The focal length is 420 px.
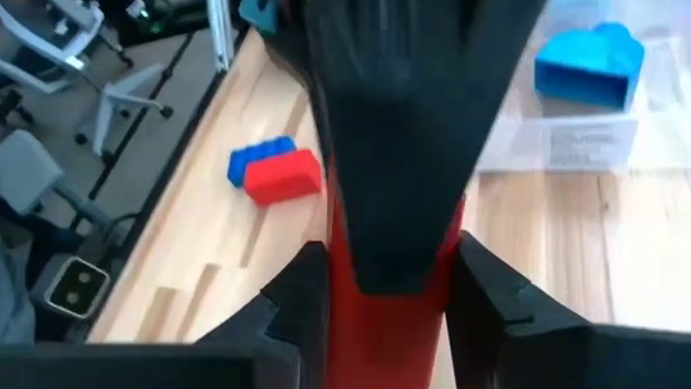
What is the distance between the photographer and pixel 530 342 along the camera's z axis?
0.187 feet

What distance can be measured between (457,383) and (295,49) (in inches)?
3.92

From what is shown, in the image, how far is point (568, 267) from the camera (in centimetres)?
25.7

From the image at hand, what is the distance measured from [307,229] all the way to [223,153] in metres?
0.158

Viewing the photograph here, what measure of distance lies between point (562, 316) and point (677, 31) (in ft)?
1.207

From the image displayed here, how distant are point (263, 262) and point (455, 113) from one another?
29.8 centimetres

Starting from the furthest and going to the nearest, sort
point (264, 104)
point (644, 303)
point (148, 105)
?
point (148, 105) > point (264, 104) > point (644, 303)

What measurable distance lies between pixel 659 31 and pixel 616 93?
8.7cm

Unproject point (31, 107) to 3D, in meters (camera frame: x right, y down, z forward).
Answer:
(-2.026, -0.561, 2.573)

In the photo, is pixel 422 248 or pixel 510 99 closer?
pixel 422 248

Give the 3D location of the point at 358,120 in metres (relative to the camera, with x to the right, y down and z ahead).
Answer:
(0.002, -0.011, 0.062)

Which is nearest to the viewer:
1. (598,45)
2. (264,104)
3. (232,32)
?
(598,45)

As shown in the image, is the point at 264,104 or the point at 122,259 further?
the point at 264,104

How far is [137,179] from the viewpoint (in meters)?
1.868

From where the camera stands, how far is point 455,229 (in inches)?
3.55

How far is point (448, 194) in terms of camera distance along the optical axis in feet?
0.222

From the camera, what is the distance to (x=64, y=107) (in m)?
2.508

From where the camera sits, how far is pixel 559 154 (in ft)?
0.910

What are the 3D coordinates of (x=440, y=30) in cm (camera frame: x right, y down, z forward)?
(1.3, -2.3, 5.9)

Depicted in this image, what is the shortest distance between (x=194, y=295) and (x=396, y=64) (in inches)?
13.09

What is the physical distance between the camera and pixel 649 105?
0.980ft

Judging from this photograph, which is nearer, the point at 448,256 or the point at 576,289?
the point at 448,256

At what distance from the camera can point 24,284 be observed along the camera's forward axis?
349mm
